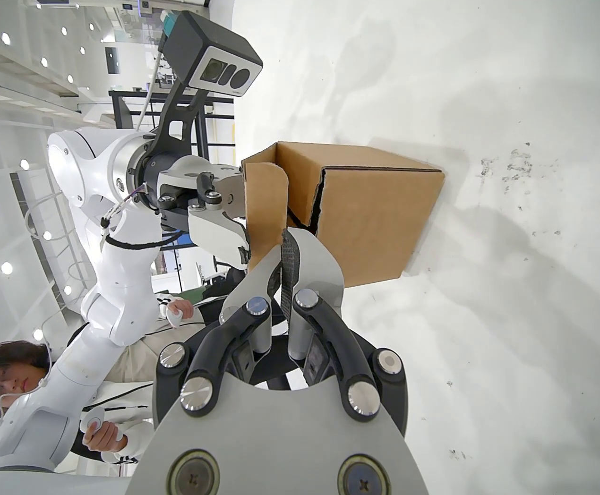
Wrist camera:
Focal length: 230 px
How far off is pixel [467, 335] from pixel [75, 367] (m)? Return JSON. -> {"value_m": 0.561}
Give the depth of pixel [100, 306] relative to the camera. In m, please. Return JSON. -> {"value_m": 0.341}
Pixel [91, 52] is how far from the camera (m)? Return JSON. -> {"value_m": 3.386}
